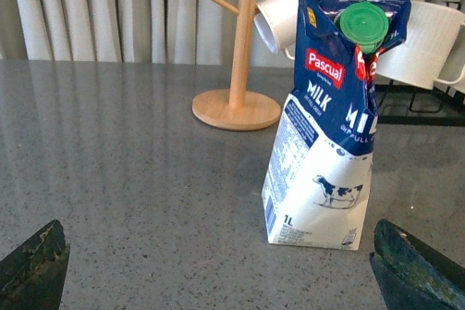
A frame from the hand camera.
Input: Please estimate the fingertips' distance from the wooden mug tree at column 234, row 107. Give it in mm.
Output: Around 437 millimetres to the wooden mug tree at column 234, row 107.
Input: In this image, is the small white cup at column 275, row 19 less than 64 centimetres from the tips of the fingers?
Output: yes
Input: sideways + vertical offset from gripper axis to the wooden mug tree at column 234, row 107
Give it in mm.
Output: The in-plane displacement from the gripper axis to the wooden mug tree at column 234, row 107 amounts to 69 millimetres right and 144 millimetres down.
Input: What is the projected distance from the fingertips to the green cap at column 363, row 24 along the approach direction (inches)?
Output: Estimated 6.4 inches.
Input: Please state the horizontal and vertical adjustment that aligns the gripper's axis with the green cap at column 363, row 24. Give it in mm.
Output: To center the green cap at column 363, row 24 on the tool axis, the gripper moves 108 millimetres right and 21 millimetres up.
